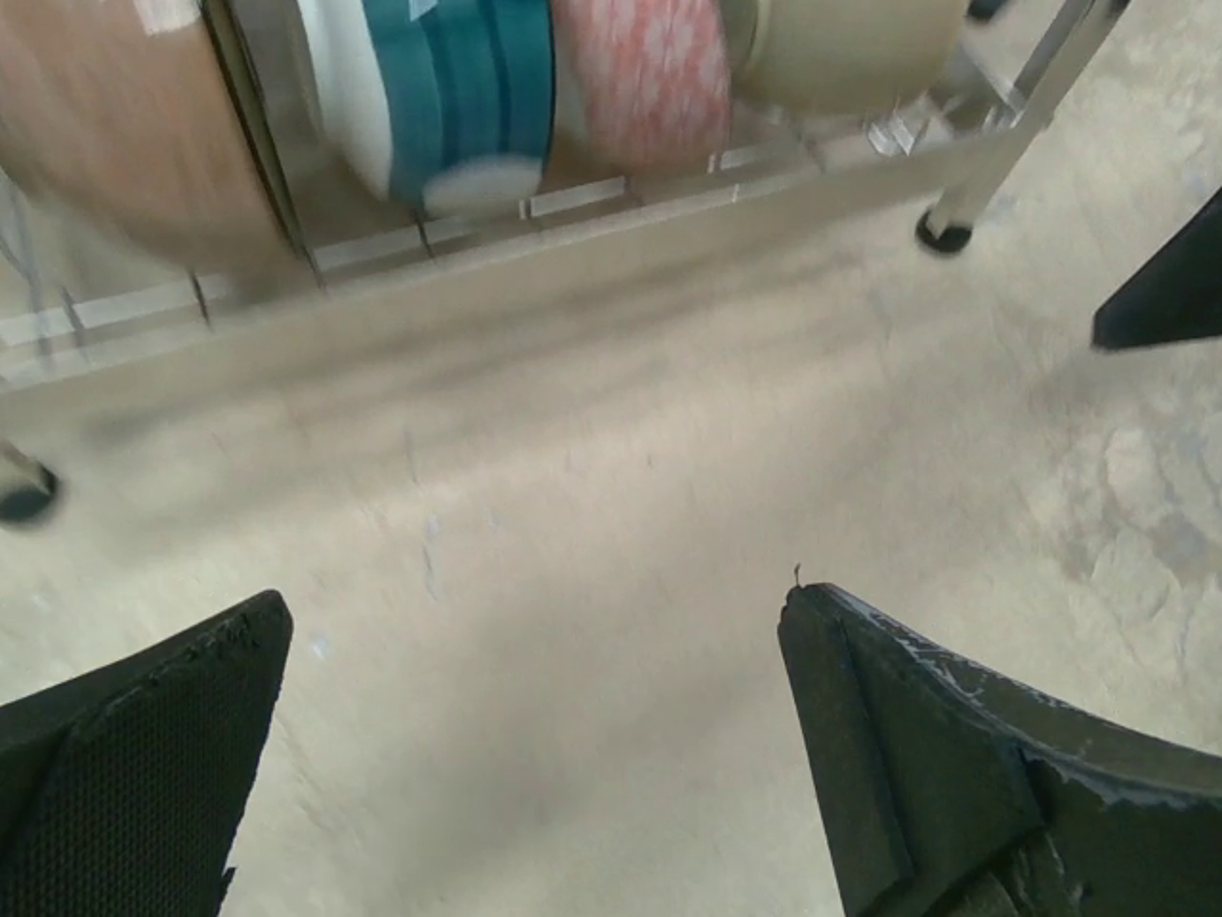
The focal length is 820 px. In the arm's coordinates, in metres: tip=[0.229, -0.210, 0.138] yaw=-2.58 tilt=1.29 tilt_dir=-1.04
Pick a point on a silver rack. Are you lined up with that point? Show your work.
Silver rack: at (178, 342)
Spot straight below the gripper: (532, 721)
Gap right in the image ≈ -0.106 m
Gap up in the image ≈ 0.091 m
Image right, in the arm's axes = (cos(yaw), sin(yaw)) = (cos(-2.58), sin(-2.58)) = (-0.846, -0.533)
Image up, in the arm's axes = (-sin(yaw), cos(yaw)) = (0.533, -0.846)
Move = gap right · image right + gap up · image up = -0.106 · (-0.846, -0.533) + 0.091 · (0.533, -0.846) = (0.138, -0.020) m
Goal = tip + move = (0.229, -0.210) + (0.138, -0.020) = (0.367, -0.230) m
Distance to move = √(0.138² + (-0.020)²) = 0.139 m
Lined up (within 0.02 m)? 0.139 ≥ 0.02, so no
